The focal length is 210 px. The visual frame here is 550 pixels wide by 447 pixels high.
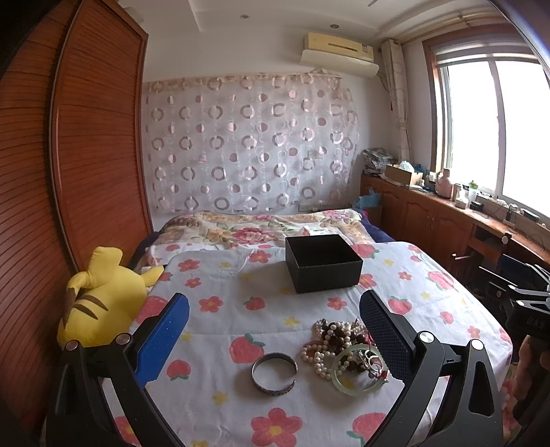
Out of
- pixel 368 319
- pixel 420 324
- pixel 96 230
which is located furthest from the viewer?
pixel 96 230

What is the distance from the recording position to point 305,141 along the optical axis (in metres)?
2.036

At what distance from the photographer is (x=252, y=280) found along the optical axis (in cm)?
41.6

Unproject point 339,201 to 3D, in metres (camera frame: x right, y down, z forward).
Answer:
(0.738, -0.374, 2.328)

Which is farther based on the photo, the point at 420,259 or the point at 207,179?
the point at 207,179

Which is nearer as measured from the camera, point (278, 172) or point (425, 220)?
point (425, 220)

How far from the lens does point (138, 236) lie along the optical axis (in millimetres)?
1070

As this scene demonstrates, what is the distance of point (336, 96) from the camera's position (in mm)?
1862

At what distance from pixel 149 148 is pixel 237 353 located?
227.2cm

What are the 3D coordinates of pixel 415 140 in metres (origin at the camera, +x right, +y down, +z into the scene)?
(1.502, -0.991, 1.722)

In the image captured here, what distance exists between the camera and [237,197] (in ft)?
7.152

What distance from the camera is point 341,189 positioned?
2.273 metres

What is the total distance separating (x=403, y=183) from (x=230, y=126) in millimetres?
1737

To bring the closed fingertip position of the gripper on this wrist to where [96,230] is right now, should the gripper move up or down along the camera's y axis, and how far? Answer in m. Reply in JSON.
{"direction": "up", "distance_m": 0.050}

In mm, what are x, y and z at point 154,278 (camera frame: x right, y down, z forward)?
(-428, 160, 658)

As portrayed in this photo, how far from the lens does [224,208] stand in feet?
7.235

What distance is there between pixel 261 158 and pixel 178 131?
0.917 metres

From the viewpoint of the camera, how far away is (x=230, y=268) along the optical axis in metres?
0.455

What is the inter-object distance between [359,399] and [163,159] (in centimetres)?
233.5

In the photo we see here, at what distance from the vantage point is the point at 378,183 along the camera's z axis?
1.962m

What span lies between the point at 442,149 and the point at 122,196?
2602 millimetres

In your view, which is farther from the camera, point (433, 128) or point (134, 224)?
point (433, 128)

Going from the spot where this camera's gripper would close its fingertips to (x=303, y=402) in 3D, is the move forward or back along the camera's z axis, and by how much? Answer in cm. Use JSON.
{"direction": "forward", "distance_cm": 5.4}

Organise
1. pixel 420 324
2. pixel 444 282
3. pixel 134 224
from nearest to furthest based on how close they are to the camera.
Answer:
pixel 420 324 → pixel 444 282 → pixel 134 224

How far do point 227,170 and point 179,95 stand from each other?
3.242 ft

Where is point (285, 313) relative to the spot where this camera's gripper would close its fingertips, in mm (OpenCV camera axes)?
(18, 95, 200)

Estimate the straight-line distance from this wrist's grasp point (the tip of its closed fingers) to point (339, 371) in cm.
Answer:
18.1
